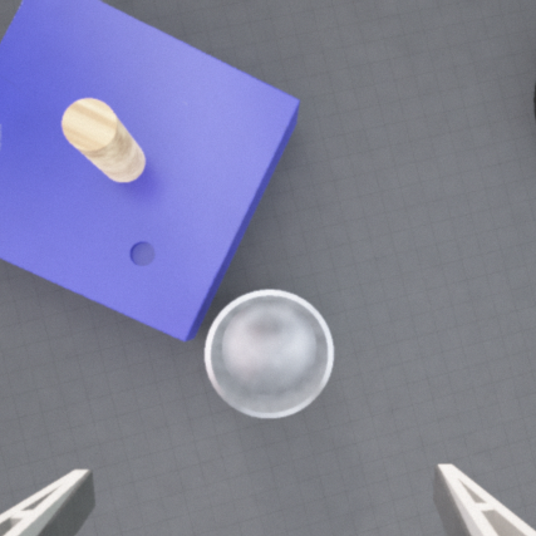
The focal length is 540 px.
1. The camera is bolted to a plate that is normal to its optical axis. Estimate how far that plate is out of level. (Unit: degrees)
~5 degrees
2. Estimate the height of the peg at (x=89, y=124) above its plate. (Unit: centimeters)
~4 cm
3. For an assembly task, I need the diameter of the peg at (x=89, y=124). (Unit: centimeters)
~2 cm
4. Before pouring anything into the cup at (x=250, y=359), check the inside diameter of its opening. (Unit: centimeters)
~5 cm
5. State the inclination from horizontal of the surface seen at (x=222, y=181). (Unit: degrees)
~0 degrees
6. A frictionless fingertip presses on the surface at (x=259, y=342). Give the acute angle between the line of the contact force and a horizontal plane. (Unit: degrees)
~90 degrees
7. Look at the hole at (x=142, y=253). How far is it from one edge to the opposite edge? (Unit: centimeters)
~1 cm
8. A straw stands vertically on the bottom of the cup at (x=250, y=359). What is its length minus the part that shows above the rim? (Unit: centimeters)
~4 cm
